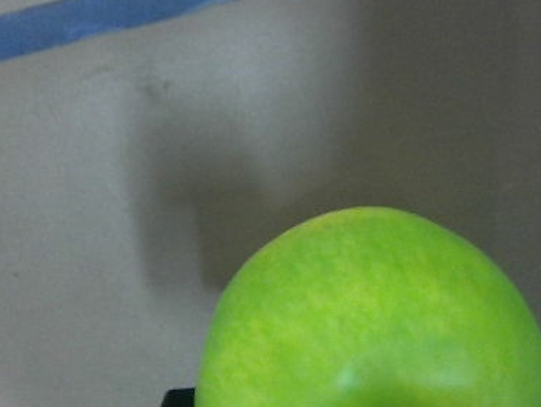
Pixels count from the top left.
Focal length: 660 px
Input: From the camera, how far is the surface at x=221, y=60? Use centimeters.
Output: 15.8cm
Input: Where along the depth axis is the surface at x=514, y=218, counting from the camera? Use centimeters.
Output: 16.8cm
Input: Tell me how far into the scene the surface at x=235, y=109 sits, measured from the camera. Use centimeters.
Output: 16.2cm
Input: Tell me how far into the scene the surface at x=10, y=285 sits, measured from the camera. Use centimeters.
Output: 18.1cm
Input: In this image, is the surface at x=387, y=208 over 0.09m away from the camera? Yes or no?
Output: yes
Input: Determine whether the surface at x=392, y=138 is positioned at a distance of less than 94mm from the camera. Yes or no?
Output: no
